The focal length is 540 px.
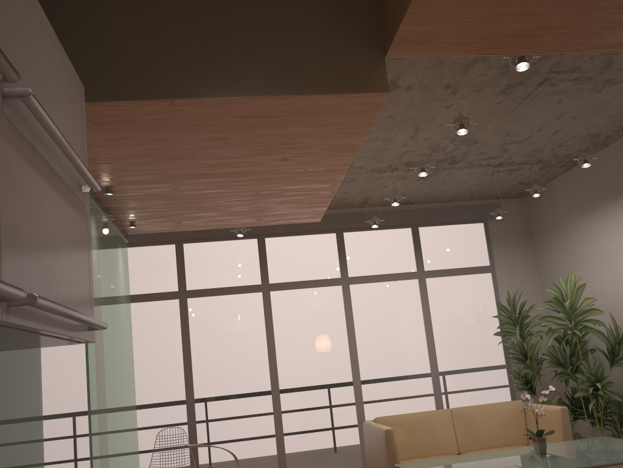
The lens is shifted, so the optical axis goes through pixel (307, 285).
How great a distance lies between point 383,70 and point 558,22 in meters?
0.78

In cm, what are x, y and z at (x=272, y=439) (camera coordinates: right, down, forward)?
(-43, 183, 644)

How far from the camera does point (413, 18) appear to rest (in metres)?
2.25

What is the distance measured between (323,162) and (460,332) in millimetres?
4367

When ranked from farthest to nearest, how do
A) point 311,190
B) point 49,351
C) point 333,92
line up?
point 49,351 > point 311,190 > point 333,92

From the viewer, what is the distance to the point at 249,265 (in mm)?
6748

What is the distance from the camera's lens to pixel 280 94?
2.42 meters

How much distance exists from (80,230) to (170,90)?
1.20 metres

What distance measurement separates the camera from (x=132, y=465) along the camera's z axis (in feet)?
12.5

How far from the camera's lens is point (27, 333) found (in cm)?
108

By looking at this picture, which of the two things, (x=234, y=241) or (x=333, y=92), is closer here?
(x=333, y=92)

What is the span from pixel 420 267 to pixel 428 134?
2.39 meters

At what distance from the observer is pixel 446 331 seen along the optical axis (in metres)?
6.94

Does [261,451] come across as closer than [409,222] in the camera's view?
Yes

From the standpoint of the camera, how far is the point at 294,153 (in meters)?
3.08

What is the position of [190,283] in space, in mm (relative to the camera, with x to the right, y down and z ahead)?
(-1447, -39, 6616)

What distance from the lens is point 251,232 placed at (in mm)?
6778

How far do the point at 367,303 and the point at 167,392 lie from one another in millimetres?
2699

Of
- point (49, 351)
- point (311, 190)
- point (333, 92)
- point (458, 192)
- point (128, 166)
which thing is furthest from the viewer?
point (458, 192)

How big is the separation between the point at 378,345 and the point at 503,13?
491 cm

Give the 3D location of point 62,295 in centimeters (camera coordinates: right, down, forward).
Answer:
(-55, 2, 120)

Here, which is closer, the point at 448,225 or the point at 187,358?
the point at 187,358

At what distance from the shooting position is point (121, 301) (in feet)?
12.9
